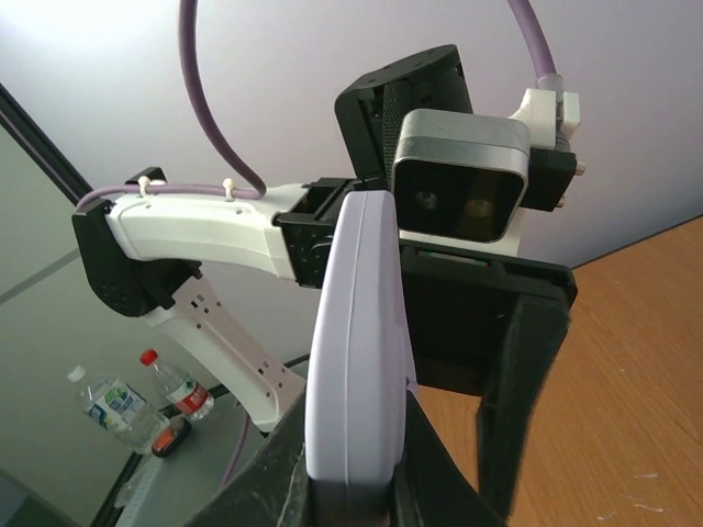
**Which is closer to where the photo was taken from, the point at (183, 91) or the point at (519, 428)?**
The point at (519, 428).

**How far would I have to move to get from the point at (519, 428) to the point at (616, 24) in a straight line?**
Around 66.0 centimeters.

**How far away does the point at (649, 168) sit from the point where this was shot?**
Around 67.6 centimeters.

**Compared with the point at (616, 24), is the point at (620, 446) closer to the camera? Answer yes or no.**
Yes.

**how far is it the point at (310, 62) to the point at (620, 446)**
Around 60.8 centimeters.

**Tell me how far into the scene the point at (41, 109) sits, measured from the camera.**
Around 65.9 centimeters.

**I'd like the distance from the camera to the point at (310, 62).**
Around 61.7 centimeters.

**How distant is the point at (649, 168) from the point at (183, 91)?**
Around 73.4 centimeters.

